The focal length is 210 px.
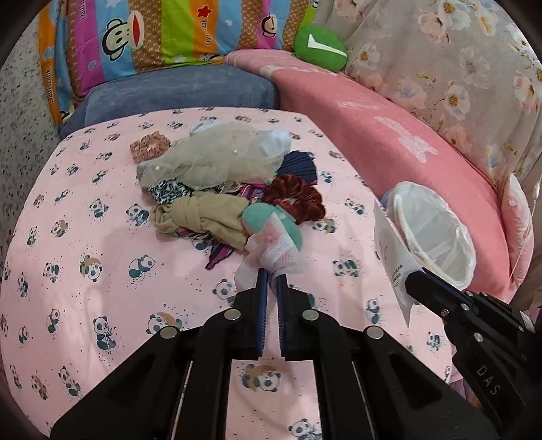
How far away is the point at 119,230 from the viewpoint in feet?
0.675

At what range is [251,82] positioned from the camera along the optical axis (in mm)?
674

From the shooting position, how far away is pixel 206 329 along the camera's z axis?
69 mm

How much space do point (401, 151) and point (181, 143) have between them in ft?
1.696

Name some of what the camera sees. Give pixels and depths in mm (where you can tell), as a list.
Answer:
- pink panda-print worktop [102, 237]: 193 mm
- crumpled clear plastic wrapper [281, 254]

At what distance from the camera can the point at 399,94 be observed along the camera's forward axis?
2.800ft

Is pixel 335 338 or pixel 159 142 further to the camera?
pixel 159 142

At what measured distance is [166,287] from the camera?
0.184m

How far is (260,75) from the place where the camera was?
0.741m

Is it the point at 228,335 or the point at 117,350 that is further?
the point at 117,350

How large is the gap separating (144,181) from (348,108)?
0.586 metres

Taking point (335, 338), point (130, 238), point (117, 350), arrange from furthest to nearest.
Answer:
point (130, 238), point (117, 350), point (335, 338)

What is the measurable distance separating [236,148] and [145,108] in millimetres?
458

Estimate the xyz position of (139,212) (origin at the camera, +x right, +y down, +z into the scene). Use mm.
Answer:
(-169, -10, 228)

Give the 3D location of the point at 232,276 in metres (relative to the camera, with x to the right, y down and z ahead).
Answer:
(-0.041, 0.058, 0.209)

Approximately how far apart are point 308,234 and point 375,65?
1.224m

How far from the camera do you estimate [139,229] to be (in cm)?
21.4

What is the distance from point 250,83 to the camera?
2.172 ft
